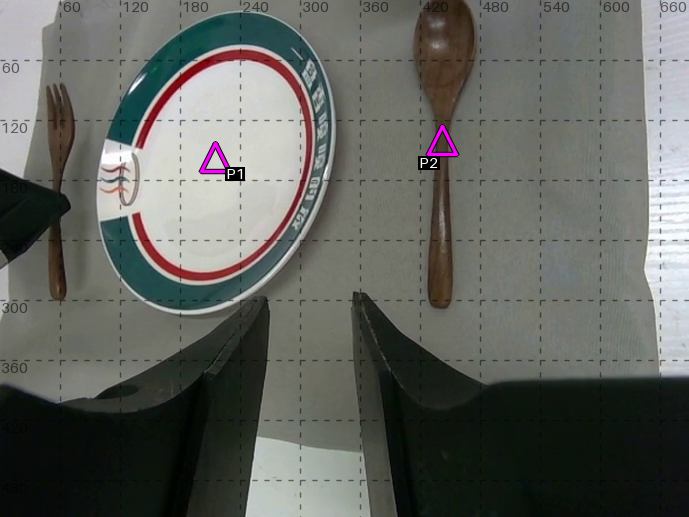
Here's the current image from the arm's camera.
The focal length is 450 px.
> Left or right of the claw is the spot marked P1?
left
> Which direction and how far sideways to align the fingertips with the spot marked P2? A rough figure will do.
right 7 cm
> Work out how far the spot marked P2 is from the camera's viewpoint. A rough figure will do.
23 cm
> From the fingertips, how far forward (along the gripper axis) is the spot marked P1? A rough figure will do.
16 cm
